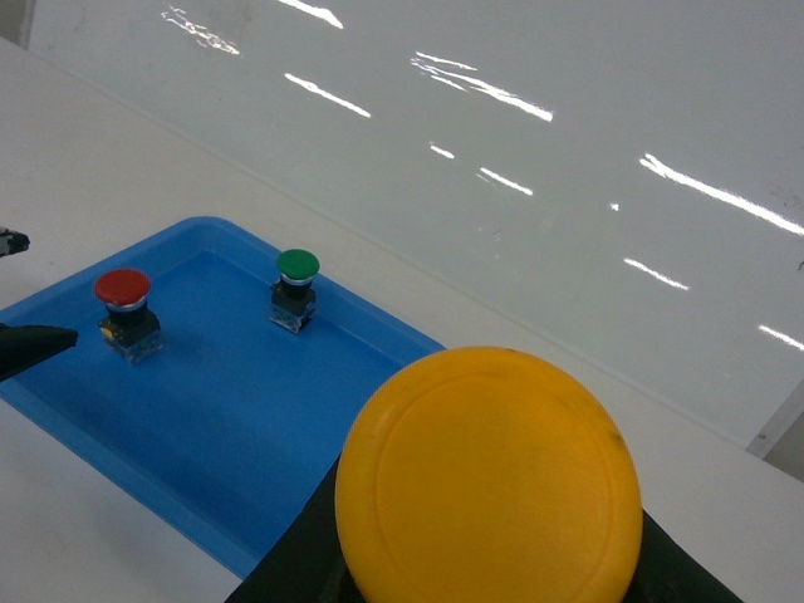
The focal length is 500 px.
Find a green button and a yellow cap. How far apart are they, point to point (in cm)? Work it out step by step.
Green button: at (297, 264), depth ≈ 44.0 cm
Yellow cap: at (486, 486), depth ≈ 6.4 cm
Gap in the image plane ≈ 12.8 cm
Depth gap = 44.0 - 6.4 = 37.6 cm
Distance = sqrt(gap in the image plane^2 + depth gap^2) = sqrt(12.8^2 + 37.6^2) = 39.7 cm
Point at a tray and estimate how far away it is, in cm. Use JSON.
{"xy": [221, 432], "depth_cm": 39.0}
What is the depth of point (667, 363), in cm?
56.3
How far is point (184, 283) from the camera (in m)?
0.494
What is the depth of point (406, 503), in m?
0.063
